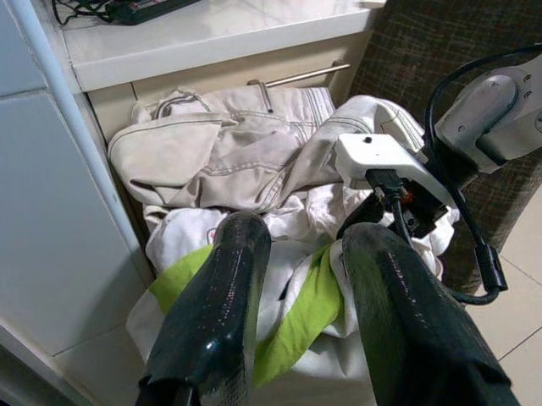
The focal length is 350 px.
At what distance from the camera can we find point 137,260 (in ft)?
1.11

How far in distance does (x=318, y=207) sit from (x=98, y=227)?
0.677 feet

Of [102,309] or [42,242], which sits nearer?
[42,242]

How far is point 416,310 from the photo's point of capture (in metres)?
0.06

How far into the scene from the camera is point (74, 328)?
36.3cm

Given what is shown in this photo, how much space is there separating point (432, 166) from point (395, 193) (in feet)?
0.17

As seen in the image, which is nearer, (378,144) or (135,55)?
(378,144)

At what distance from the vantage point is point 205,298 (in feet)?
0.21

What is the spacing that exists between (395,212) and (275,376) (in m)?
0.14

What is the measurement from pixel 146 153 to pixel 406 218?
29.4 cm

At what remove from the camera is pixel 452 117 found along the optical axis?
0.25 metres

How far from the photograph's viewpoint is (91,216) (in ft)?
0.91

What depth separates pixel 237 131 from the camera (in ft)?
1.52

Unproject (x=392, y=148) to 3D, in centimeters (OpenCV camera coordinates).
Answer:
(8.8, -4.0, 25.5)

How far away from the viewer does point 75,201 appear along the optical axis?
264 mm

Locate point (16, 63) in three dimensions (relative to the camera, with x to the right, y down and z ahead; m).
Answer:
(-0.147, -0.080, 0.197)

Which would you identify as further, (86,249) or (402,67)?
(402,67)

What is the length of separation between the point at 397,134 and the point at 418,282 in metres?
0.34

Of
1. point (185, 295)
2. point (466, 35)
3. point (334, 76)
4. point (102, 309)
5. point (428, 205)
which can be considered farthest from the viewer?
point (334, 76)

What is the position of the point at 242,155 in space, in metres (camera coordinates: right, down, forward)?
(-0.038, -0.058, 0.421)

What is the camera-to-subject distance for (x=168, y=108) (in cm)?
47.0

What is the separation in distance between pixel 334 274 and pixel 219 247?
0.620ft

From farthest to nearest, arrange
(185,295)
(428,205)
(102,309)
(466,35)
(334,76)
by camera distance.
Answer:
1. (334,76)
2. (466,35)
3. (102,309)
4. (428,205)
5. (185,295)
